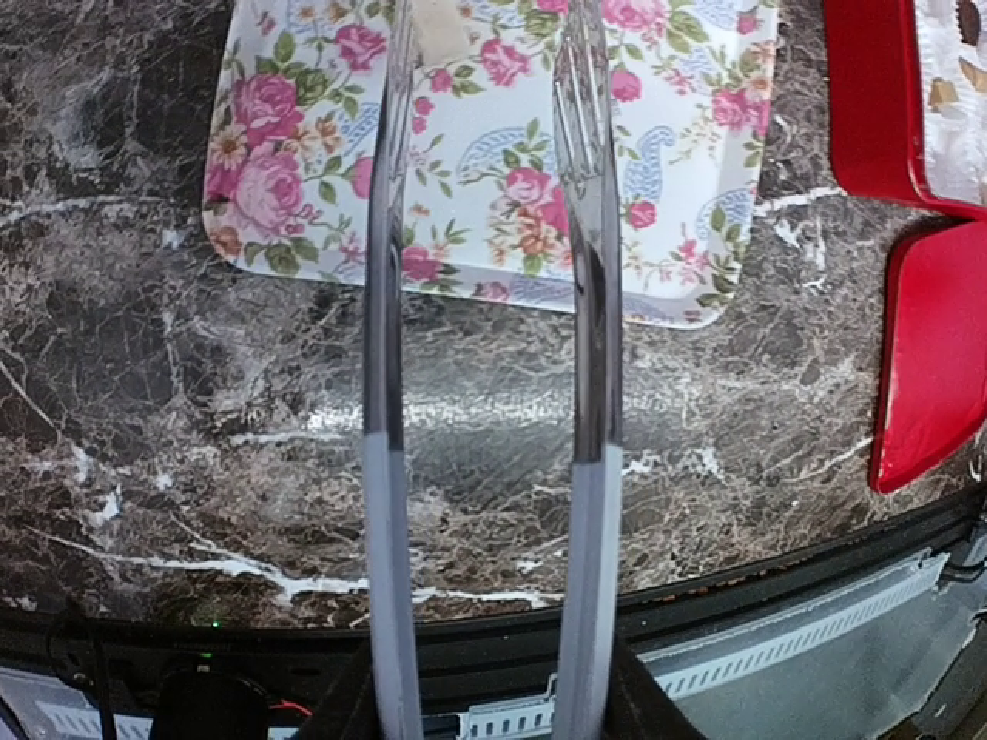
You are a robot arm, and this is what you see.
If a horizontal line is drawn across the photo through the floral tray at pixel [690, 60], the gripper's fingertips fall below it.
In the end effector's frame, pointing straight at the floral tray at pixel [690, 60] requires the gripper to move up.
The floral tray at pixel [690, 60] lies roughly 225mm from the fingertips.
